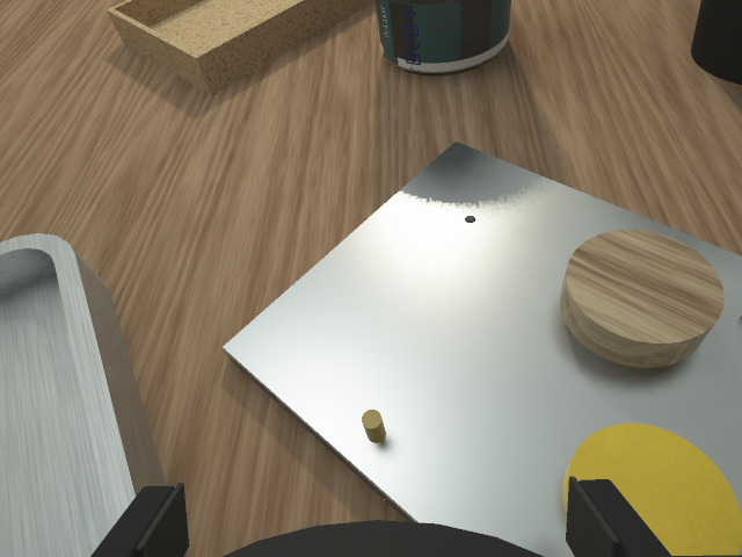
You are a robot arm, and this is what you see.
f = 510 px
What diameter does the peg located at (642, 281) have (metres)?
0.044 meters

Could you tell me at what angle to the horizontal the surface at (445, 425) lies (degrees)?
0°

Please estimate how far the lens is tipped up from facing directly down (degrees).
39°

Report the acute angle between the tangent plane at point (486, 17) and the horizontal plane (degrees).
90°

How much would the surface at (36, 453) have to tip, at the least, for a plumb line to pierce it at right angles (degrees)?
0°

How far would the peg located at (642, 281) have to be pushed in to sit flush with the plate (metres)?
0.014 meters

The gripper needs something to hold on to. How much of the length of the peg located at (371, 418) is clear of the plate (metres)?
0.011 meters

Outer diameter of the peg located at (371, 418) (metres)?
0.006 meters

